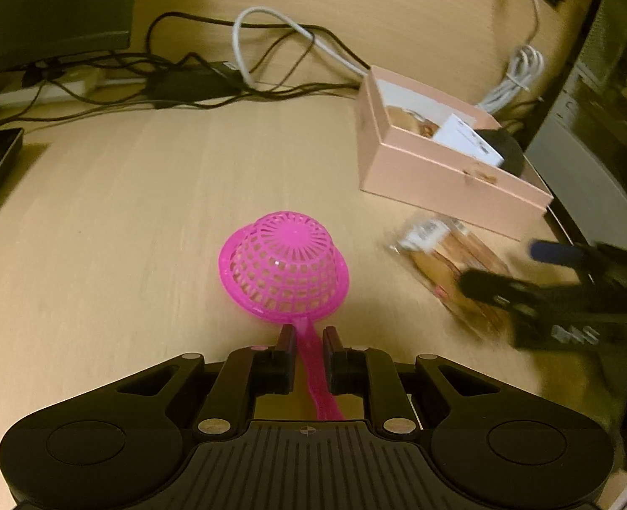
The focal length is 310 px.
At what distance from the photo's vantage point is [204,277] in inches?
7.41

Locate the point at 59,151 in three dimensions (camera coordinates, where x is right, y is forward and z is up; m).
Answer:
(-0.245, 0.227, 0.105)

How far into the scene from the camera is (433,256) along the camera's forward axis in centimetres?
20.4

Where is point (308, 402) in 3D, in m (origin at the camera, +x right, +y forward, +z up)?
(-0.002, 0.148, -0.074)

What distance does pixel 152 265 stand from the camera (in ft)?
0.601

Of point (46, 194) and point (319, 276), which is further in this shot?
point (46, 194)

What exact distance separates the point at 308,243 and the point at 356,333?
0.206 feet

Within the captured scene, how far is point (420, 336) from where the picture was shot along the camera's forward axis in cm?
19.8

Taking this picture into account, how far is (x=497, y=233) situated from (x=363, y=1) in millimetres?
324

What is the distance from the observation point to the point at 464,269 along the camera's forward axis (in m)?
0.188

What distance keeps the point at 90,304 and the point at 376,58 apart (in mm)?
429

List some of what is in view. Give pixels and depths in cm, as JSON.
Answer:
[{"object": "power strip", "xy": [188, 82], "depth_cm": 30.1}, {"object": "pink plastic strainer", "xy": [283, 268], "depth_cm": 16.3}, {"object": "wooden desk", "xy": [116, 213], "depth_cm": 20.1}, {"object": "bread pack", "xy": [452, 268], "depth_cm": 20.0}]

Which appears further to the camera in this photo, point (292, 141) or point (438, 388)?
point (292, 141)

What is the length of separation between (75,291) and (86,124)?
0.219 metres

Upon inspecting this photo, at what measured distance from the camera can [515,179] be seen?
251 mm

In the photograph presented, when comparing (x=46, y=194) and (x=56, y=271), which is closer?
(x=56, y=271)

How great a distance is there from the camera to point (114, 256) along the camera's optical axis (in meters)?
0.179

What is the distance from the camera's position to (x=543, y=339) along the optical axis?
0.133 m
